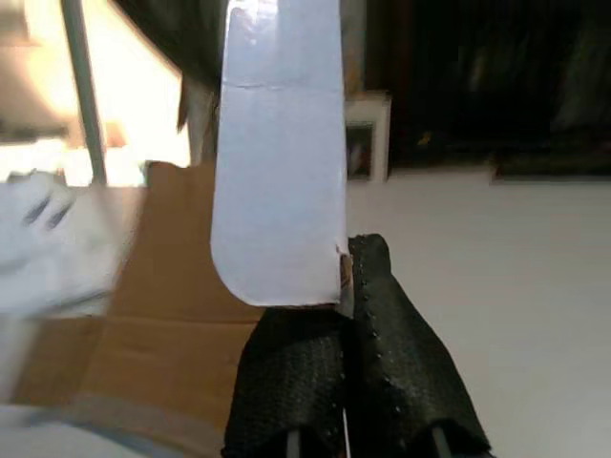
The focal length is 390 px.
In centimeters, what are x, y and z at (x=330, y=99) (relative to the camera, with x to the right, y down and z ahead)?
(0.5, -2.5, 7.7)

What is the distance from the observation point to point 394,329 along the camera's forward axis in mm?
63

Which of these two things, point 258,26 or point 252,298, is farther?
point 258,26

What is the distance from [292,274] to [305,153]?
0.075 feet

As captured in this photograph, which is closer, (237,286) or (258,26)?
(237,286)

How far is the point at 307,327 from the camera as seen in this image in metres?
0.063

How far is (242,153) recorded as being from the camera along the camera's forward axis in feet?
0.234

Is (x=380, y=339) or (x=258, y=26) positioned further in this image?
(x=258, y=26)

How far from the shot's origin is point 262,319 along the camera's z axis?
0.069m

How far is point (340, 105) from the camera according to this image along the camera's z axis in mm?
77

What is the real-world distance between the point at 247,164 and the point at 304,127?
0.043ft

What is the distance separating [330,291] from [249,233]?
0.66 inches

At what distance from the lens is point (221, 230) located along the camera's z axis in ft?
0.217

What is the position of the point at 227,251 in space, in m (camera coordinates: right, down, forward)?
(-0.013, 0.005, 0.065)

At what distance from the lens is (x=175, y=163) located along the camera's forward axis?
0.640 ft

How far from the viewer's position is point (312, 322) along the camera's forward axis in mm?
64

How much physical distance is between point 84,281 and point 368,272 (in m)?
0.311

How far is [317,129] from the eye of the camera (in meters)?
0.074

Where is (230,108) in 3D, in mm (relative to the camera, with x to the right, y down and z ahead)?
(-15, -23, 76)
